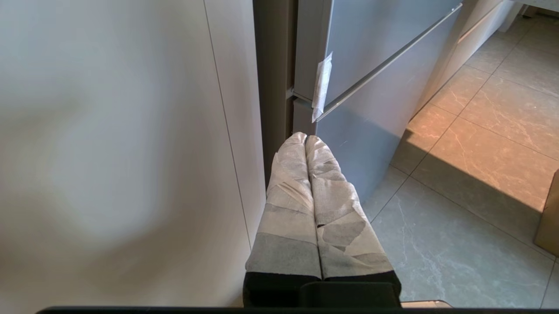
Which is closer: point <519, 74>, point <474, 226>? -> point <474, 226>
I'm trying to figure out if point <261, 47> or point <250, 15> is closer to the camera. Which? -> point <250, 15>
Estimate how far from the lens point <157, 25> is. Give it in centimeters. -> 26.7
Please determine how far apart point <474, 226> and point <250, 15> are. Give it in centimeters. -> 128.5
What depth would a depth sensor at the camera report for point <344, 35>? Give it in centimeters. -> 37.3
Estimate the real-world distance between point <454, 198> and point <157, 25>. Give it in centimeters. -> 138.9
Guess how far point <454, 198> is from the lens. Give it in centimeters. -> 127.7
